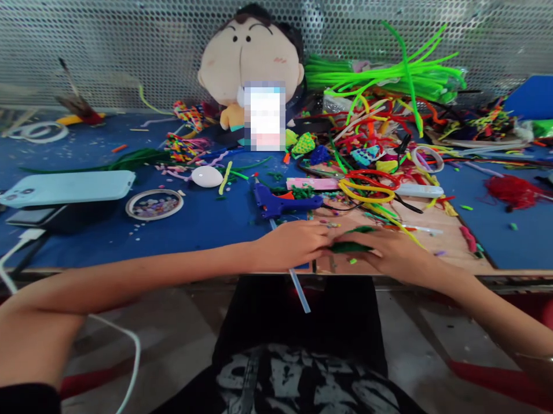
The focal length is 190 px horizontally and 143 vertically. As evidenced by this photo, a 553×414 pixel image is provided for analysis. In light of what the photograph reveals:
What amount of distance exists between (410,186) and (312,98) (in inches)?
16.06

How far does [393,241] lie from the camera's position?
0.644ft

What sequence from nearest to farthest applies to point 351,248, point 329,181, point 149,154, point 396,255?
point 396,255 < point 351,248 < point 329,181 < point 149,154

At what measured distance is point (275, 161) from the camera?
1.411 ft

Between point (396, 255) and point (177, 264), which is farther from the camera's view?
point (177, 264)

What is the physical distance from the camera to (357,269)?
25.4 cm

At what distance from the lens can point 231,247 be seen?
0.739 ft

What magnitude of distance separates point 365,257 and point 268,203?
0.182 m

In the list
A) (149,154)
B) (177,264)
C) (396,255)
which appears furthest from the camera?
(149,154)

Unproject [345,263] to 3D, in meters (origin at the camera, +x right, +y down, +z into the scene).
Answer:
(0.102, 0.111, 0.261)

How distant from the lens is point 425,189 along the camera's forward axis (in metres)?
0.334

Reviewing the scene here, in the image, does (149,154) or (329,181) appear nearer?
(329,181)

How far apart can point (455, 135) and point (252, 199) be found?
0.587 m

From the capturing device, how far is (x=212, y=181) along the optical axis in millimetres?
374

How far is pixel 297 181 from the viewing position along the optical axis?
14.53 inches

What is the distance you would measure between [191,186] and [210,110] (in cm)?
38.1

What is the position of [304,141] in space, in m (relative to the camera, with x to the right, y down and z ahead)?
(0.064, -0.196, 0.416)

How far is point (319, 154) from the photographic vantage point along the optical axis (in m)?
0.406

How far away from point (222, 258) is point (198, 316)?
107.4cm

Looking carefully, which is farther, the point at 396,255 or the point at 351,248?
the point at 351,248

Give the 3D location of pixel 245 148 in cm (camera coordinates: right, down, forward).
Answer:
(-7.4, -18.9, 46.3)

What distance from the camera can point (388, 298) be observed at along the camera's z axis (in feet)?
3.290

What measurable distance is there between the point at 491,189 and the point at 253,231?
1.647 feet
